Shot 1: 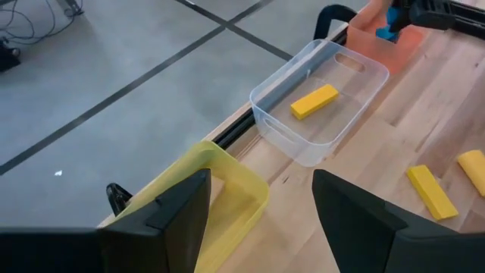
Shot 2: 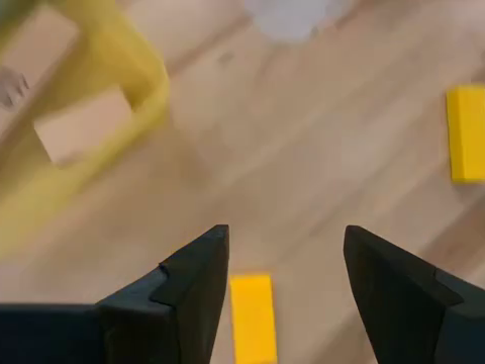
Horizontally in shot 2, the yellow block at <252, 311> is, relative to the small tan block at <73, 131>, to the right.
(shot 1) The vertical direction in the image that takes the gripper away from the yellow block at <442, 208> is up.
